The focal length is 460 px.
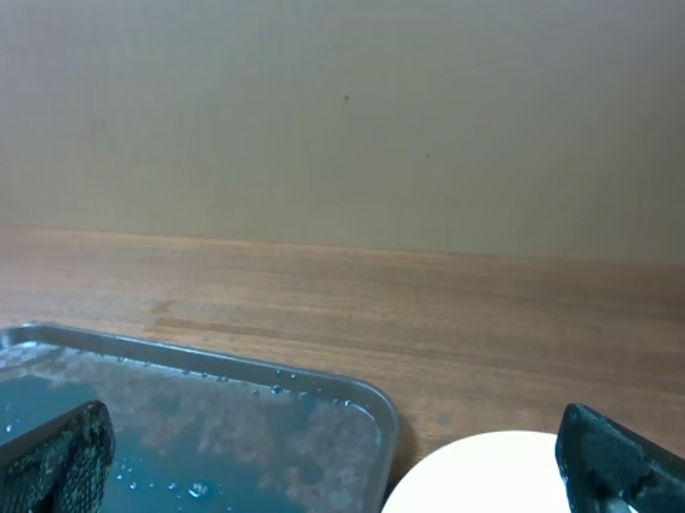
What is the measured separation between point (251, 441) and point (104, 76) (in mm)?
526

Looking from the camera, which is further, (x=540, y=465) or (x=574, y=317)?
(x=574, y=317)

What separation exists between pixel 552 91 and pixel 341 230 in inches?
11.81

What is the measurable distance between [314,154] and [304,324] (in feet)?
0.765

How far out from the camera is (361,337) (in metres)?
0.449

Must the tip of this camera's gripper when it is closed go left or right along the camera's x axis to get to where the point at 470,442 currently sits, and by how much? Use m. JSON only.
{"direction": "right", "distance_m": 0.081}

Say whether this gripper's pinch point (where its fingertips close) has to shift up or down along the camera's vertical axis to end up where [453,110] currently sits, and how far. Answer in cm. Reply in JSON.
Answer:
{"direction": "up", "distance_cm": 20.4}

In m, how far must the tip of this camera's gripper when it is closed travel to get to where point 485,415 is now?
0.292

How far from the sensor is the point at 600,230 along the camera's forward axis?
1.842ft

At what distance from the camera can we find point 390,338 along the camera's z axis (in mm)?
445

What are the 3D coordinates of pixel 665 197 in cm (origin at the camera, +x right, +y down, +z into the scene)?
(37.0, -6.8, 53.0)

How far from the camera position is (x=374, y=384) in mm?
386

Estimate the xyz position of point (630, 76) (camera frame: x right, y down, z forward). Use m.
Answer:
(0.302, -0.190, 0.486)

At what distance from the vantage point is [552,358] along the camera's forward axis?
41.2 centimetres

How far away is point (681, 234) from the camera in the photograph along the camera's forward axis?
0.544 metres

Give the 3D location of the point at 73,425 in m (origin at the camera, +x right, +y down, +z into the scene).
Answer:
(-0.048, 0.030, 0.081)

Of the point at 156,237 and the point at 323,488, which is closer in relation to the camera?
the point at 323,488

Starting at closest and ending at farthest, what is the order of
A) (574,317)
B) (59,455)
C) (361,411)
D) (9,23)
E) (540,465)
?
(59,455)
(540,465)
(361,411)
(574,317)
(9,23)

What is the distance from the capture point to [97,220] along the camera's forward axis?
709 mm

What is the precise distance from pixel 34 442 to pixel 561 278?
561mm

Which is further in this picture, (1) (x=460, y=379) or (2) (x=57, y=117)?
(2) (x=57, y=117)

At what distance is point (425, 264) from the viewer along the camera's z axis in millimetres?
588

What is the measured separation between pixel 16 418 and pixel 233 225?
0.365m

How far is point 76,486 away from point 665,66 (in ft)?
1.957

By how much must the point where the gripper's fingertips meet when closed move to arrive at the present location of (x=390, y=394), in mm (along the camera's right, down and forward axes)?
(40, 77, 280)

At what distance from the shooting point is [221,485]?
0.296 metres

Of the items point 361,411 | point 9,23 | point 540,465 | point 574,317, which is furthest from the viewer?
point 9,23
